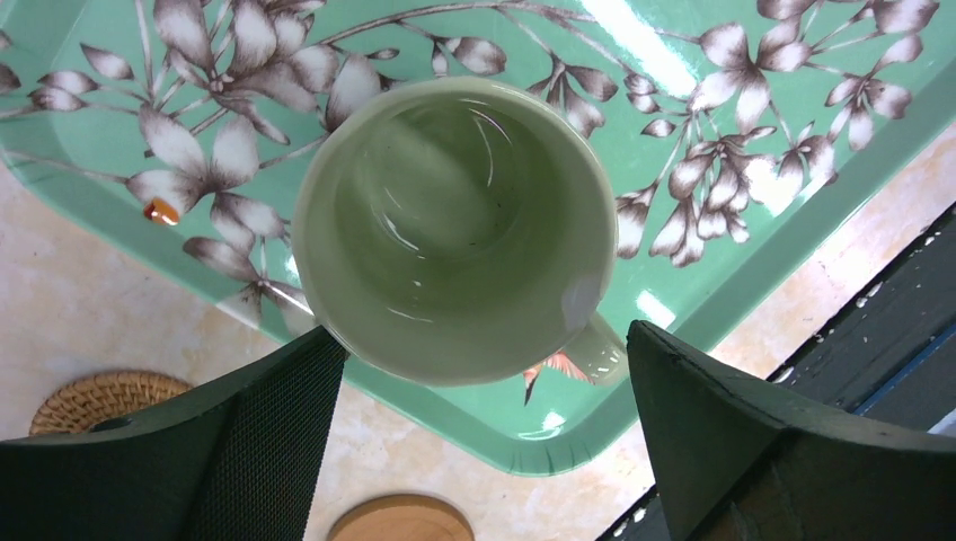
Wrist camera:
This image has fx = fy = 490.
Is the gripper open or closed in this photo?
Open, fingers apart
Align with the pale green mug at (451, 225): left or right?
Left, I think.
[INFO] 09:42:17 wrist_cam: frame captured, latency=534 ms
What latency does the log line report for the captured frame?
The log line reports a latency of 534 ms.
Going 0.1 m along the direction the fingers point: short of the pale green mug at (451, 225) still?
no
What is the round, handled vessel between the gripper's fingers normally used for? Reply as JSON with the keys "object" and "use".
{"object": "mug", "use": "holding drinks such as tea or coffee"}
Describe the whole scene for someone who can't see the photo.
A pale green mug sits on a glossy green tray decorated with brownish-white flowers, seen from above. Two dark gripper fingers reach in from the bottom on either side of the mug. The tray rests on a beige, mottled surface, with a woven round item and a plain tan disc partly visible near the lower left.
